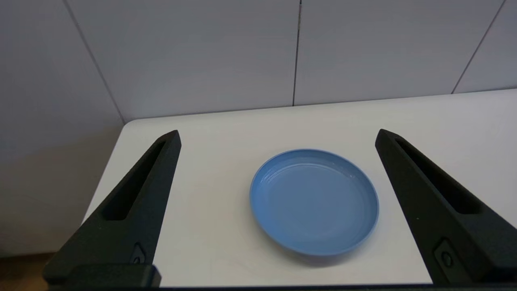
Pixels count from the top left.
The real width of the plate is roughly 19.6 cm.
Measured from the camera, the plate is 42.6 cm away.
